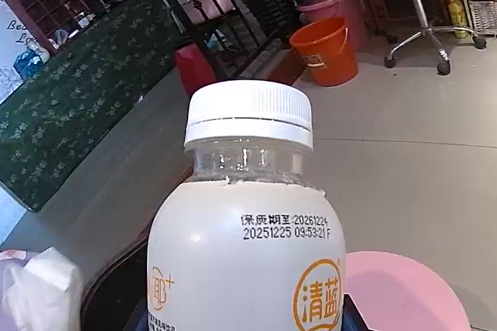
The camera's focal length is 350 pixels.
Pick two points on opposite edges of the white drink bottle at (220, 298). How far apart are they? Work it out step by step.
Physical size ≈ 5.6 cm
Endpoints: (147, 295), (343, 304)
Size in pixels = sqrt((343 - 147)^2 + (304 - 295)^2) = 196 px
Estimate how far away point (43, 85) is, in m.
2.027
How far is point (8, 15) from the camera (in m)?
1.999
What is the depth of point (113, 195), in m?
1.632
